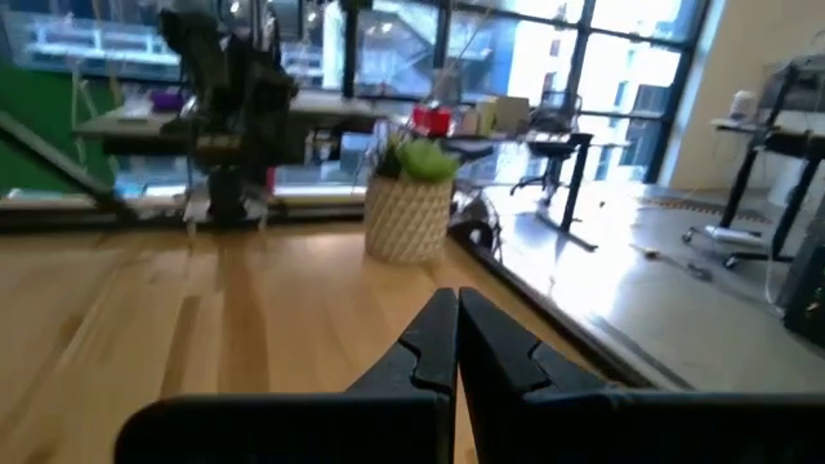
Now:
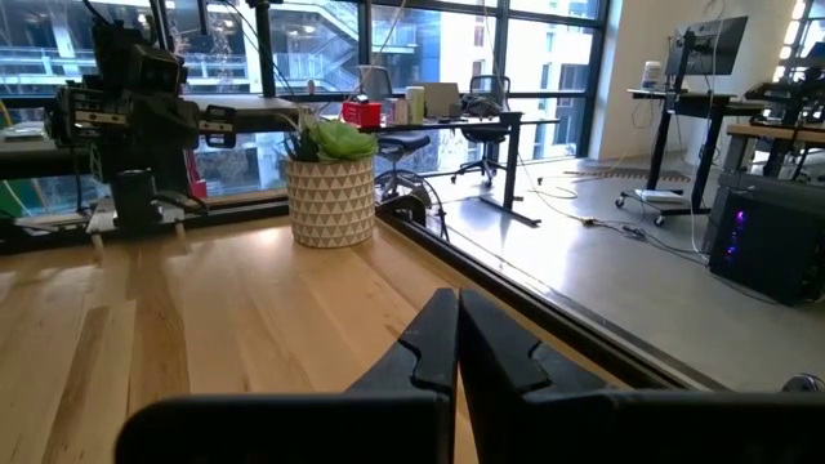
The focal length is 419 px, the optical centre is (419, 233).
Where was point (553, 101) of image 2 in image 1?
[625, 121]
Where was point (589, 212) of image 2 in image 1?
[652, 243]
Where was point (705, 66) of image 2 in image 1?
[807, 103]
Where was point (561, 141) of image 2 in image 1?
[628, 162]
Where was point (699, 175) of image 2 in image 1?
[784, 220]
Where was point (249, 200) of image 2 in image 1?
[325, 203]
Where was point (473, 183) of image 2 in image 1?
[532, 198]
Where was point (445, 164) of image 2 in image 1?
[503, 173]
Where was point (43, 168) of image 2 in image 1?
[144, 148]
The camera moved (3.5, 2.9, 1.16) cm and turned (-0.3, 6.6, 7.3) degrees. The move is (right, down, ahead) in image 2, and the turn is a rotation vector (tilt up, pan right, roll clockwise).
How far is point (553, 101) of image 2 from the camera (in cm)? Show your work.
Match in image 1: (625, 121)
Lens distortion: small
With the camera's turn undone = (625, 121) rotated by (0.3, -6.6, -7.3) degrees = (553, 103)
Parallax in y = 103 - 101 = 2 px, too small to triangulate
Depth ~ 495.4 cm
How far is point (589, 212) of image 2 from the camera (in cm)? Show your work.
Match in image 1: (652, 243)
Lens distortion: small
With the camera's turn undone = (652, 243) rotated by (0.3, -6.6, -7.3) degrees = (592, 215)
Parallax in x = 592 - 589 = 3 px, too small to triangulate
Depth ~ 354.0 cm
